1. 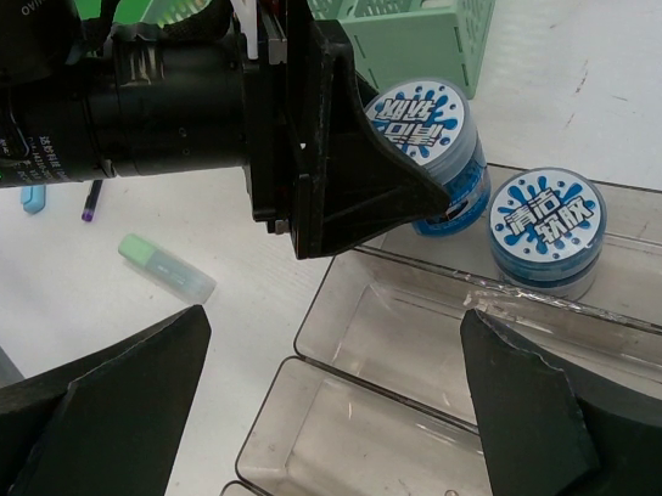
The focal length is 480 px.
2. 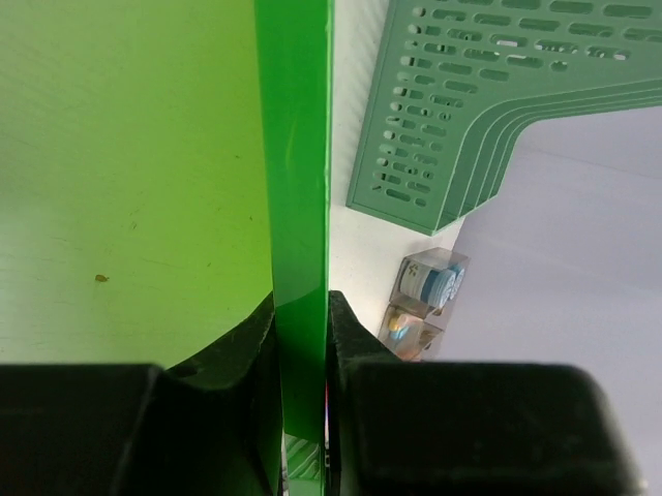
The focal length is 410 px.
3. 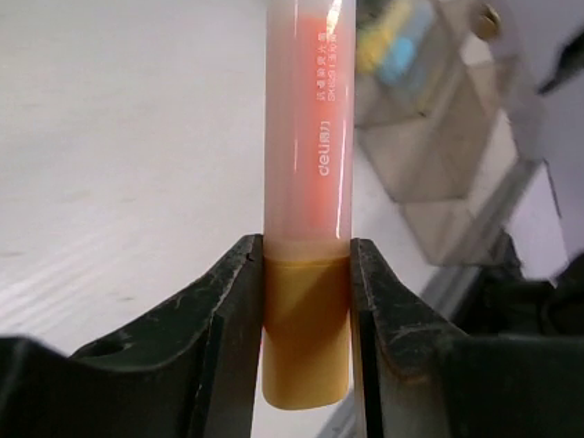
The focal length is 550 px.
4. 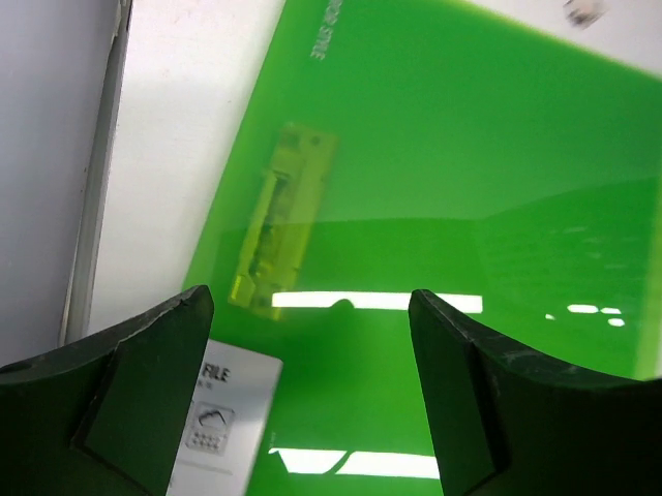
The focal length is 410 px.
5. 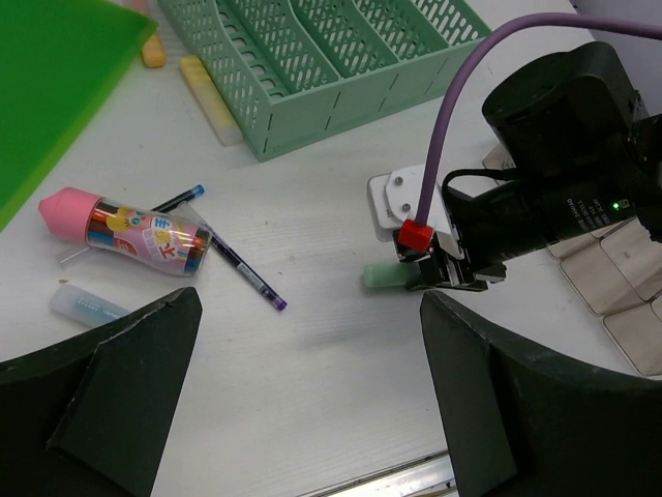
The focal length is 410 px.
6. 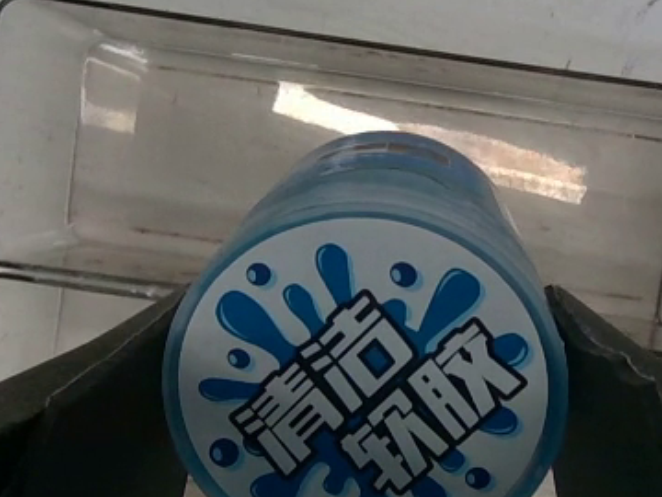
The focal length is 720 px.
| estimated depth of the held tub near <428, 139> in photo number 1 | 24.3 cm |
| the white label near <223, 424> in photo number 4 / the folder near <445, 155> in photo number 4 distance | 17.4 cm |
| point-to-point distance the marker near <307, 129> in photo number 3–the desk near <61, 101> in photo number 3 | 17.0 cm |
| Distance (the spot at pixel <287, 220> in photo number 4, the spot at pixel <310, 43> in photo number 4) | 10.1 cm |
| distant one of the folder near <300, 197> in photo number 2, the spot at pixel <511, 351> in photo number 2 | the spot at pixel <511, 351> in photo number 2 |
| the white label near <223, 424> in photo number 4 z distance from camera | 17.8 cm |
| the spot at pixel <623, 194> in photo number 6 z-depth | 25.5 cm |
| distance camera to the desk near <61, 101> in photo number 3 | 25.2 cm |
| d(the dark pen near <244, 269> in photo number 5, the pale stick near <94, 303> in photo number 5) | 12.7 cm |
